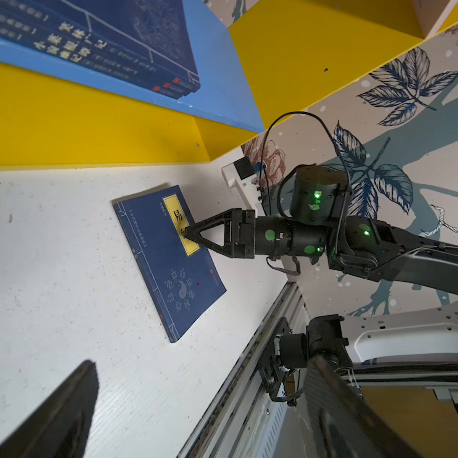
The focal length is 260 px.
Operator: tool tip to the yellow label, distance please
Report lengths in cm. A rough figure will do.
Robot: The fingertips are 33cm from the yellow label.
Operator: How far is it, along the gripper's heading, from the fingertips to the top navy book at (150, 23) (cm)? A rough figure will do.
Robot: Approximately 17cm.
Operator: What is the two-direction offset between the gripper axis and the top navy book at (150, 23) (cm)? A rough figure will do.
Robot: Shift 3cm to the left and 13cm up.
